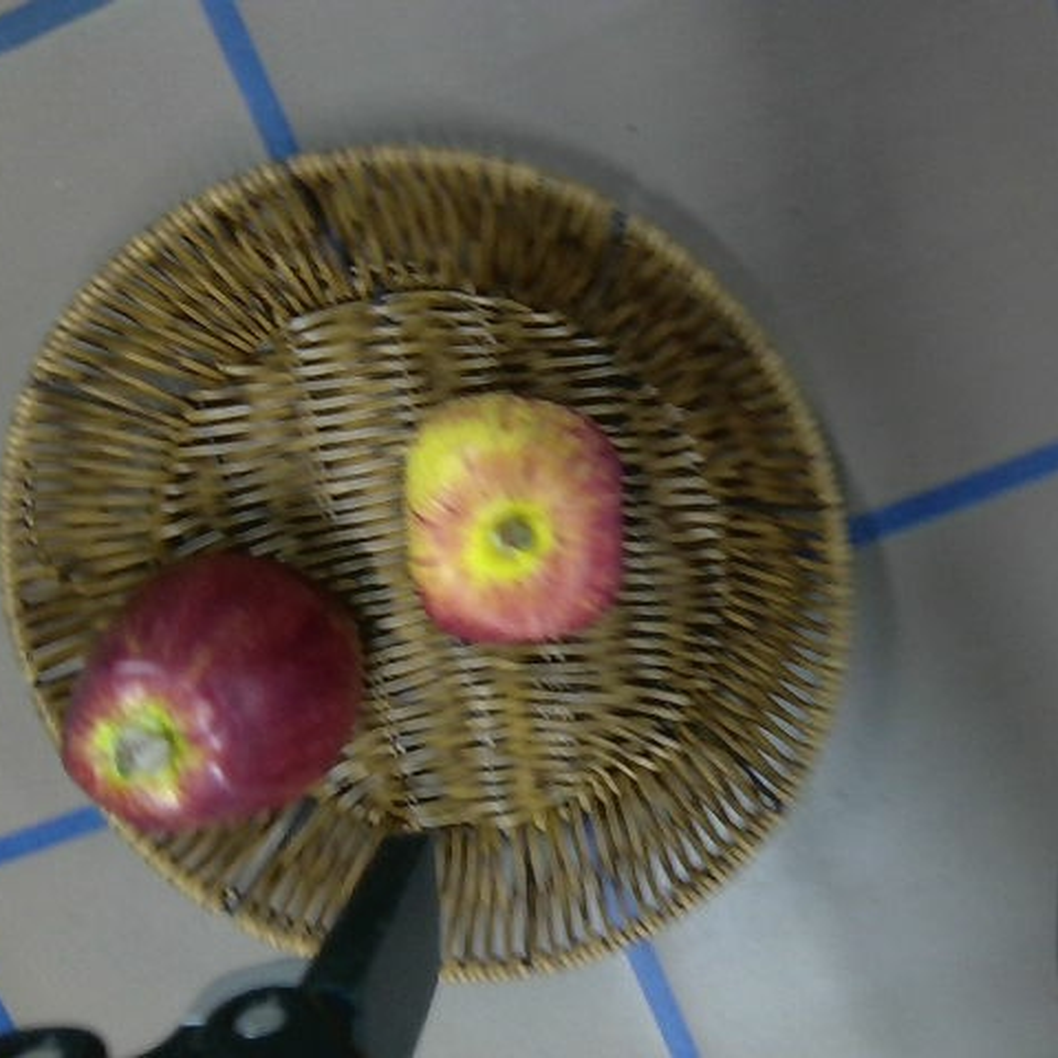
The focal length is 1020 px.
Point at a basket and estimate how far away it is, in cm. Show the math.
Pixel: (228, 395)
Opposite edges: (172, 211), (676, 910)
Span in the image = √((676 − 172)² + (910 − 211)²) = 862 px
Actual span ≈ 25.0 cm
Depth = focal length × actual span / span in the image = 1020 × 25.0 / 862 = 29.6 cm
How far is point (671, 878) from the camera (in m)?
0.320
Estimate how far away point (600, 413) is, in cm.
31.2
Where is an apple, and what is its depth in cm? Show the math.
Pixel: (512, 474)
Opposite edges: (514, 395), (514, 642)
Span in the image = 642 − 395 = 247 px
Actual span ≈ 6.5 cm
Depth = focal length × actual span / span in the image = 1020 × 6.5 / 247 = 26.8 cm
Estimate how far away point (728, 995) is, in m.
0.361
